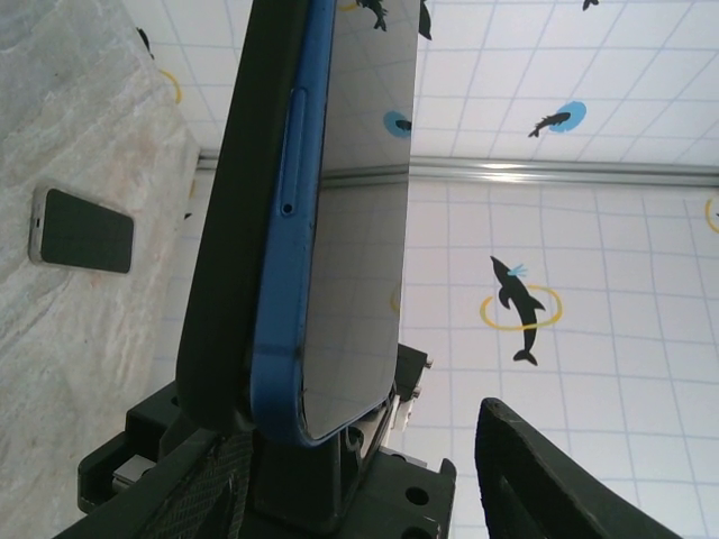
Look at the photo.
1. The distance from the gripper fingertips to the black rubbery phone case at column 238, row 225 is what? Roughly is fine.
55 mm.
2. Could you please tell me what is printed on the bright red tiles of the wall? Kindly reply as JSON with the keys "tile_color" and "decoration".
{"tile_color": "white, not red", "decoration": "dolphins, some with yellow rings"}
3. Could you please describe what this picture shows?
A black gripper is near a blue-edged, phone-like device with a black backing, with a small dark-topped object on a marbled surface and a white tiled wall decorated with dolphins beyond.
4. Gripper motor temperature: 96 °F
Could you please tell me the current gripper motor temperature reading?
96 °F
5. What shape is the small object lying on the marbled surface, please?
It is a rectangle with rounded corners.
